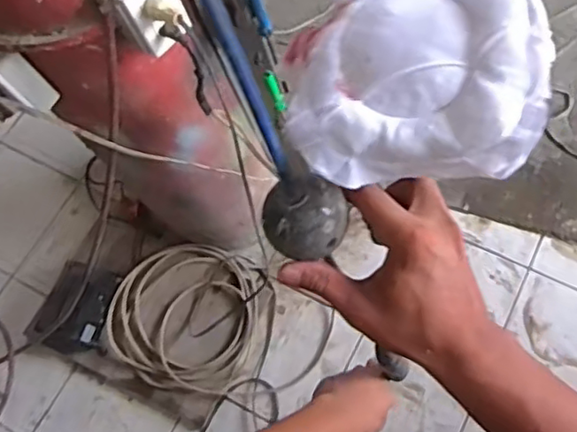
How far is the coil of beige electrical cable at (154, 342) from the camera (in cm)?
159.2
